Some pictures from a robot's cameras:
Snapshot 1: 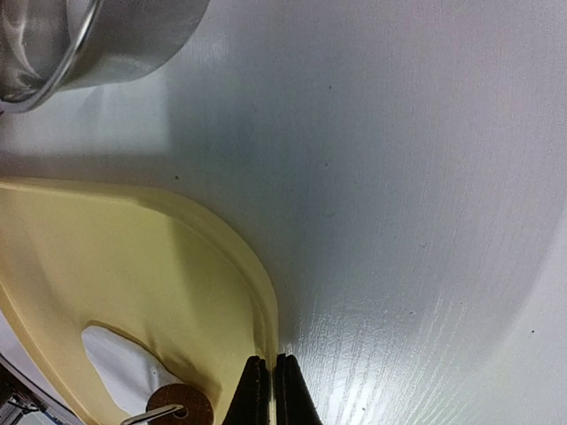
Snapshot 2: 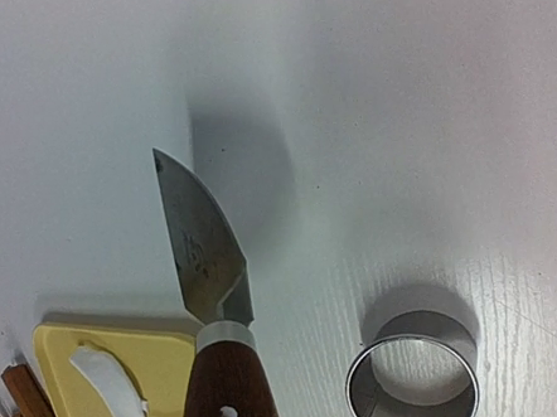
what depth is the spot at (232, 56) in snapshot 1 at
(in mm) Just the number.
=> 64
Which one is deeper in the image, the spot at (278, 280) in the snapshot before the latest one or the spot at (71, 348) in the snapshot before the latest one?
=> spot at (71, 348) in the snapshot before the latest one
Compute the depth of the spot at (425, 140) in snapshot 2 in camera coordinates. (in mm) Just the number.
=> 188
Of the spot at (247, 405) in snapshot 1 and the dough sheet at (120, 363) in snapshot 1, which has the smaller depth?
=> spot at (247, 405) in snapshot 1
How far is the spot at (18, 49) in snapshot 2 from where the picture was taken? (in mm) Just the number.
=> 311
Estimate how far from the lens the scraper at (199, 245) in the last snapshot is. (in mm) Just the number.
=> 163
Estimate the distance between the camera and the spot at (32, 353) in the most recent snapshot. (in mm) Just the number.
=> 372
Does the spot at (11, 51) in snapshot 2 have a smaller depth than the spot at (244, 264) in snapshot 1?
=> no
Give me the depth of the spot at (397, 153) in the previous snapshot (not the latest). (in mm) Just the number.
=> 64
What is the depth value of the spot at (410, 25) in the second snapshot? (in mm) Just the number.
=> 182
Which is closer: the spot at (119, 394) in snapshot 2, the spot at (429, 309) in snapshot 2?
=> spot at (429, 309) in snapshot 2
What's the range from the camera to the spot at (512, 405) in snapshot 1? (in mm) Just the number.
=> 87
